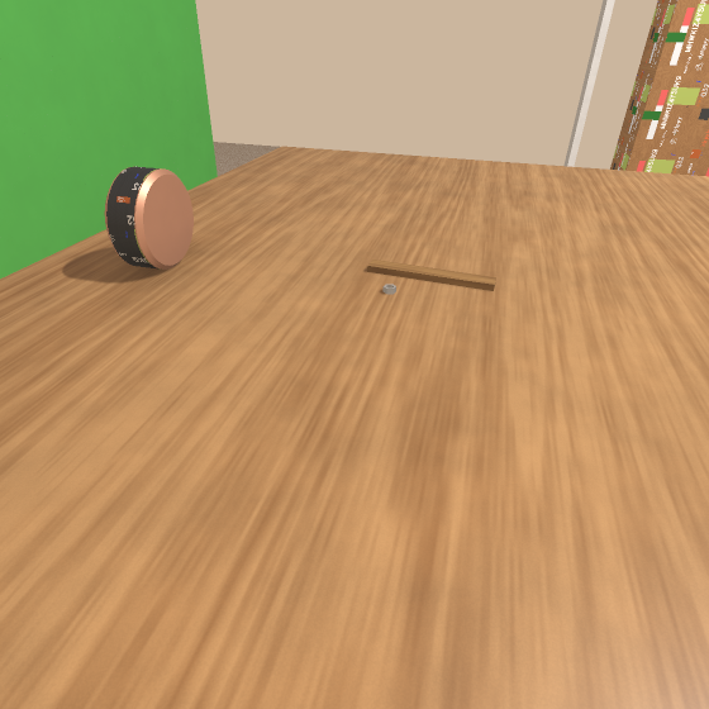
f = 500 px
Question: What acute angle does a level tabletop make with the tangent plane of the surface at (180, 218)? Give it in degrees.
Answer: 90°

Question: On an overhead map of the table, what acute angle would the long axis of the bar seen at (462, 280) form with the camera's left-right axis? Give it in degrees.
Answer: 19°

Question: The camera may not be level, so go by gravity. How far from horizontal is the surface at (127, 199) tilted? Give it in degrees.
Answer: 51°

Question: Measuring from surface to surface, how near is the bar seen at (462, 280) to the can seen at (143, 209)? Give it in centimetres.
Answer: 17.0 centimetres

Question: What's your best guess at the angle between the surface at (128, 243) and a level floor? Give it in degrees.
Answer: 80°

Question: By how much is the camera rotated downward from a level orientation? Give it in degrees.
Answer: 33°

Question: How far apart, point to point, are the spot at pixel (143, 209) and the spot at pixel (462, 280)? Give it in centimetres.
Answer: 26.9 centimetres

